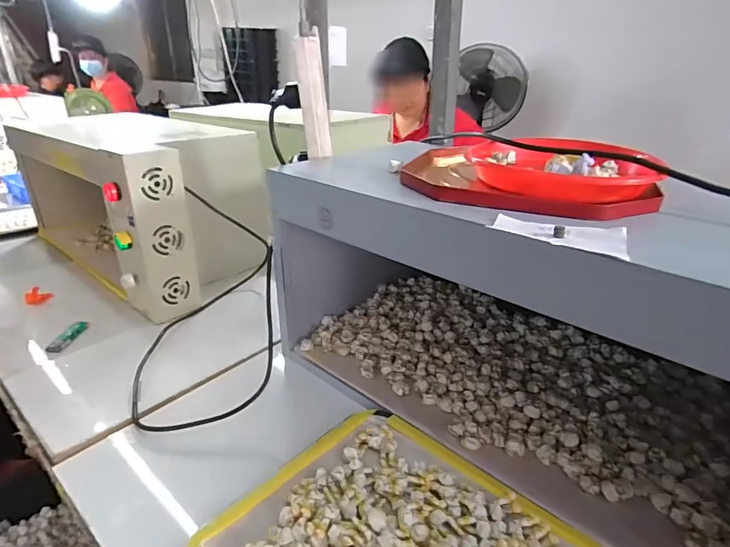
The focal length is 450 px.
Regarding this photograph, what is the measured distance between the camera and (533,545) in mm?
392

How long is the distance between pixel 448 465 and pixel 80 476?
1.314ft

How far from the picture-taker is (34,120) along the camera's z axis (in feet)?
4.661

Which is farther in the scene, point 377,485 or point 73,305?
point 73,305

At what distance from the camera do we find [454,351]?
614mm

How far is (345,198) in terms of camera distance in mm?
494

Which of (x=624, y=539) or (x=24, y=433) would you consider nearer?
(x=624, y=539)

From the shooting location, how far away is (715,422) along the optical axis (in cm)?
51.3

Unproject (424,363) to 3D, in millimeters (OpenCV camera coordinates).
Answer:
(80, 121, 602)

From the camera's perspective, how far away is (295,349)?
0.651 meters

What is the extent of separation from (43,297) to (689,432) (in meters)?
0.998

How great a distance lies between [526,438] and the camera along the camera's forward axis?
485 mm

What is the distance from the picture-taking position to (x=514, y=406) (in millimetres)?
522

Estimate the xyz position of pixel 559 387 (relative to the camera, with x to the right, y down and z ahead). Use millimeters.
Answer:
(238, 139, 549)

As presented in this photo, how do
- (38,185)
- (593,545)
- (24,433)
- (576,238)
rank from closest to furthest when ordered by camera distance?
(576,238), (593,545), (24,433), (38,185)

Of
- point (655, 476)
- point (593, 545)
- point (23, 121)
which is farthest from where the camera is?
point (23, 121)

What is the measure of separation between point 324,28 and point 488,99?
4.719 feet

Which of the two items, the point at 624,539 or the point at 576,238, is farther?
the point at 624,539

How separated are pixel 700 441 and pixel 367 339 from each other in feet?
1.300

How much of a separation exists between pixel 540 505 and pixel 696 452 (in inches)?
6.74

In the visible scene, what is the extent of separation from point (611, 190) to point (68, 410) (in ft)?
2.170

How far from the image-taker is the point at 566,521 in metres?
0.423

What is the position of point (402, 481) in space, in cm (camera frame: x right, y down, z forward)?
(3.8, 21.0, 45.2)
